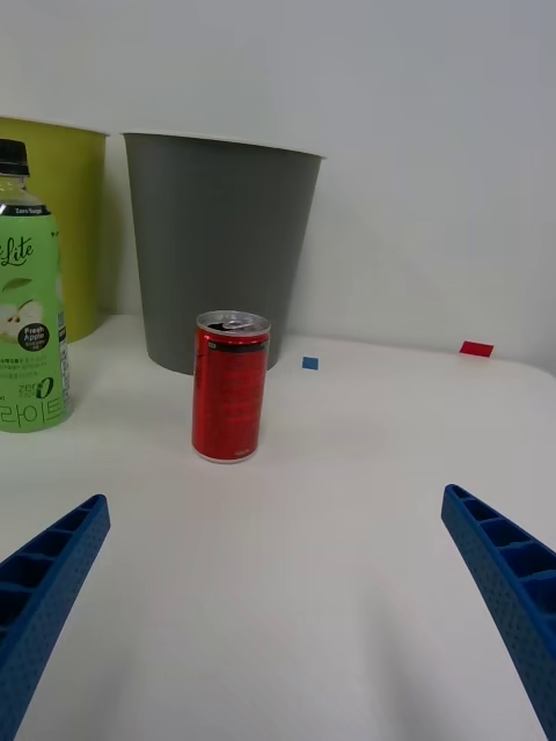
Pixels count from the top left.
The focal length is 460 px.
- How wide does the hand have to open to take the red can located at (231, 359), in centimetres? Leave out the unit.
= 5.0
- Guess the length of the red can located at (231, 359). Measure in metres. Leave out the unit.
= 0.111
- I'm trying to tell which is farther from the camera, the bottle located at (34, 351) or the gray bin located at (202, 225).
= gray bin
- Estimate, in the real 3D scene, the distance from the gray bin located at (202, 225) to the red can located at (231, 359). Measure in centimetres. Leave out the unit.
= 16.6
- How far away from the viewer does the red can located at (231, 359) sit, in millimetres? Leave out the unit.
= 306
